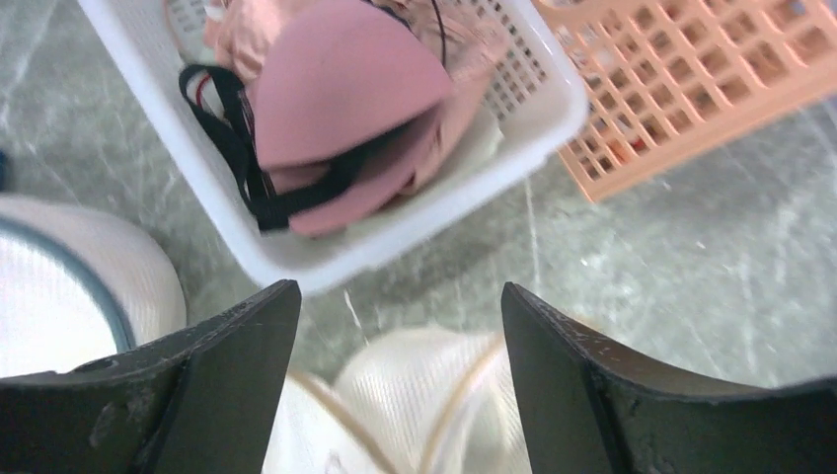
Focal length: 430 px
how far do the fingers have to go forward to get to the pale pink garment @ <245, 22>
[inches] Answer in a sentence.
Measured along the approach axis, the fingertips are short of the pale pink garment @ <245, 22> by 8.7 in.

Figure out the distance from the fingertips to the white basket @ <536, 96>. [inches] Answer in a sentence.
Measured at the fingertips, my distance to the white basket @ <536, 96> is 9.5 in.

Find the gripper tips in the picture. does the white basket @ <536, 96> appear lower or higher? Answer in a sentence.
In the picture, the white basket @ <536, 96> appears higher than the gripper tips.

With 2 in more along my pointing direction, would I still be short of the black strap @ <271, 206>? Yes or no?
yes

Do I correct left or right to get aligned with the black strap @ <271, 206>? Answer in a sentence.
With respect to the fingers, the black strap @ <271, 206> is located on the left.

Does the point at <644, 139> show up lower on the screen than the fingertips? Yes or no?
No.

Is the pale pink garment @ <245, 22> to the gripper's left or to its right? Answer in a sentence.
For alignment with the pale pink garment @ <245, 22>, the direction of travel is left.

